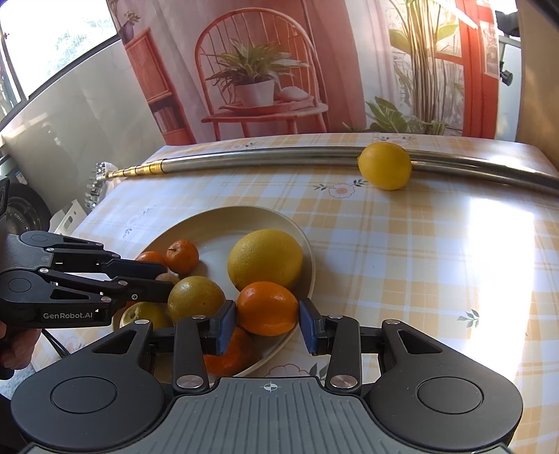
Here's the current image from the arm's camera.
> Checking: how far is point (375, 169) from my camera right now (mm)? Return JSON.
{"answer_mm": 260}
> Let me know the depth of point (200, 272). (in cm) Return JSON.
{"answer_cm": 26}
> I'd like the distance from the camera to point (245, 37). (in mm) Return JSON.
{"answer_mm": 579}
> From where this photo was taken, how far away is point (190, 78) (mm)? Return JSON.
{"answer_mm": 750}
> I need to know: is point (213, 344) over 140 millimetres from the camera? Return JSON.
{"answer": false}
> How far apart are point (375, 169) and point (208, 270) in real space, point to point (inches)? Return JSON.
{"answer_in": 8}
